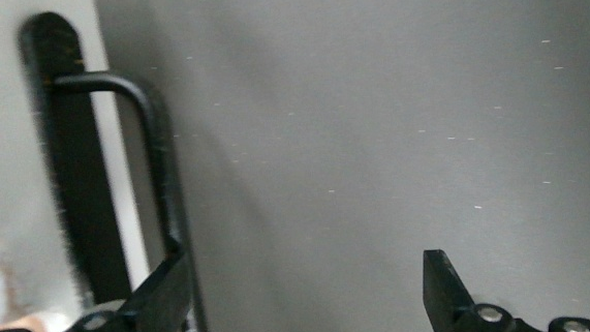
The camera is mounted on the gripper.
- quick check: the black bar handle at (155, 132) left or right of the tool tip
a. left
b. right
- a. left
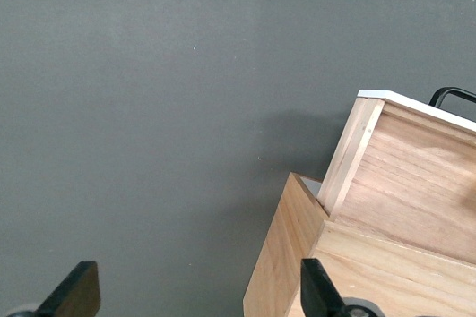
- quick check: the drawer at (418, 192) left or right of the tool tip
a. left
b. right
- b. right
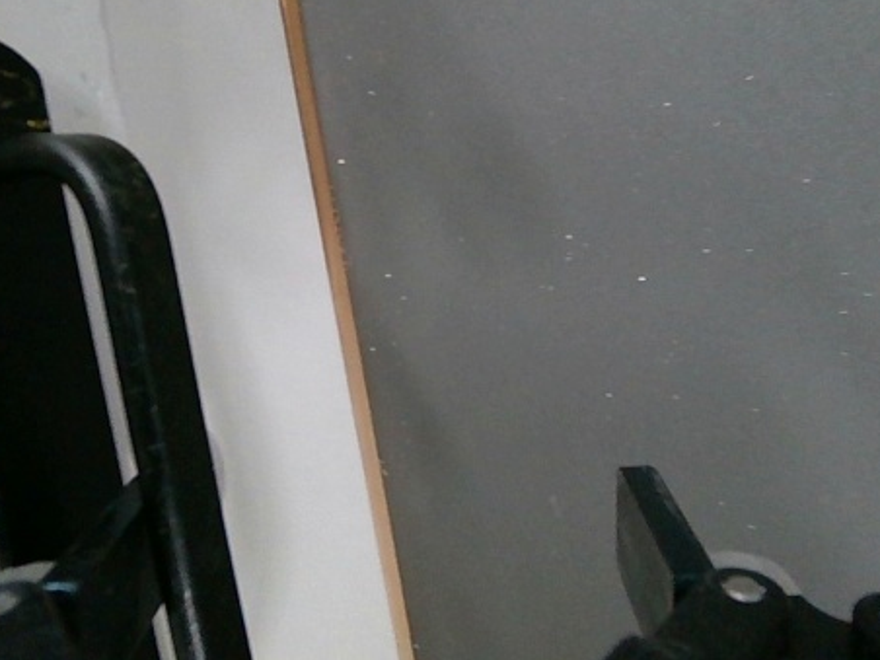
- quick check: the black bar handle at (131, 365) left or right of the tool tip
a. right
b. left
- b. left
